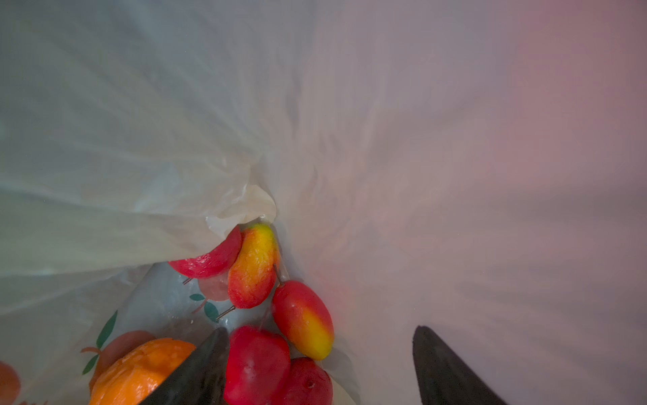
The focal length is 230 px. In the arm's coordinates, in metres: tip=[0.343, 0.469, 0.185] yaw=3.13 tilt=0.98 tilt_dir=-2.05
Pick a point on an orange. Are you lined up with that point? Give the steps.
Orange: pixel (140, 372)
Where the gripper would land if lowered straight down: (231, 316)
Error right in the image ≈ -0.062 m
Error up in the image ≈ -0.030 m
Image right, in the arm's axes = (cos(yaw), sin(yaw)) = (cos(3.13), sin(3.13)) = (-1.000, 0.012)
Image up, in the arm's axes = (-sin(yaw), cos(yaw)) = (-0.012, -1.000)
Move = error right × image right + error up × image up = -0.062 × (-1.000, 0.012) + (-0.030) × (-0.012, -1.000) = (0.062, 0.029) m
Target = tip + move = (0.343, 0.469) + (0.062, 0.029) = (0.405, 0.498) m
Length of the move = √(0.062² + 0.029²) = 0.068 m
Lined up (within 0.02 m)? 0.068 ≥ 0.02, so no
